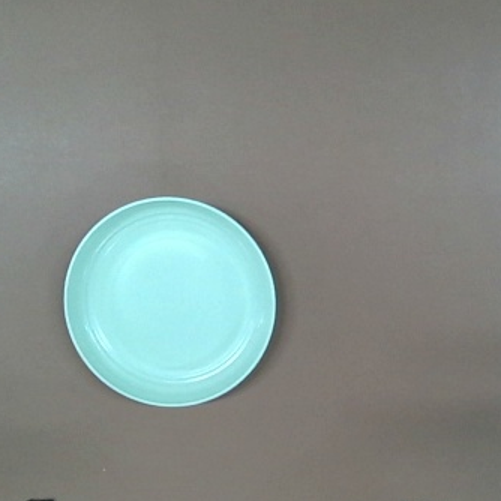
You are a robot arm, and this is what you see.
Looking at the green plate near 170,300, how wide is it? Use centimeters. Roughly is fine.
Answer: I'd put it at 20cm.
